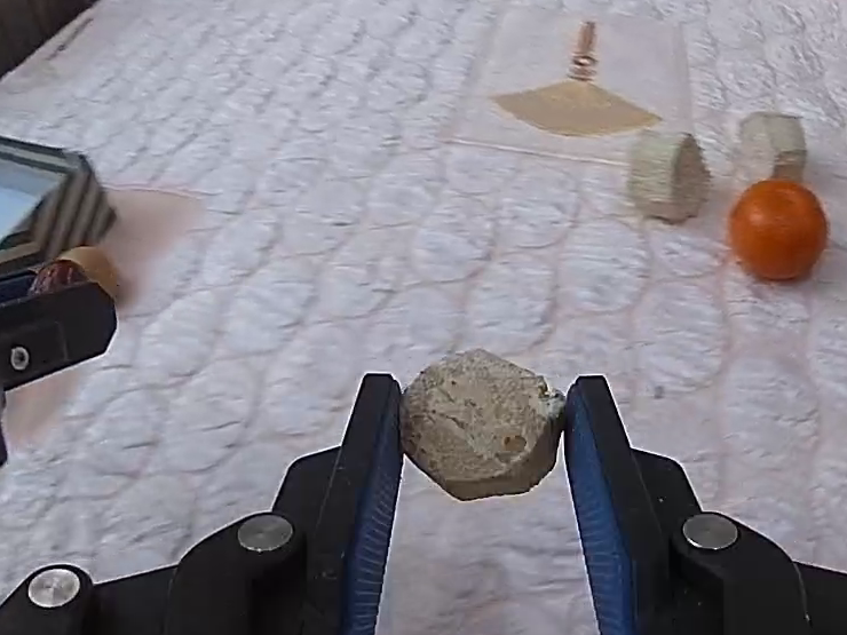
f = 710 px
(1) Suppose the pale rough ball at (480, 421) got nudged directly away from the small orange at (780, 225). Would it move to the right or left in the image? Answer in JSON.
Solution: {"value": "left"}
(2) If a robot cleared objects in order of distance from the camera, farthest first, would the small orange at (780, 225) be cleared before the pale rough ball at (480, 421)? Answer in JSON.
Solution: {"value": "yes"}
(3) If I put my fingers on the left side of the pale rough ball at (480, 421), from the camera's view, are they between the pale rough ball at (480, 421) and the small orange at (780, 225)? Answer in JSON.
Solution: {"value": "no"}
(4) Rebuilding this photo as paper cutout layers, should the small orange at (780, 225) be placed behind the pale rough ball at (480, 421)? Answer in JSON.
Solution: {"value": "yes"}
(5) If the photo were read like a map with north at the top, which of the small orange at (780, 225) or the pale rough ball at (480, 421) would be further south? Answer in JSON.
Solution: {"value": "the pale rough ball"}
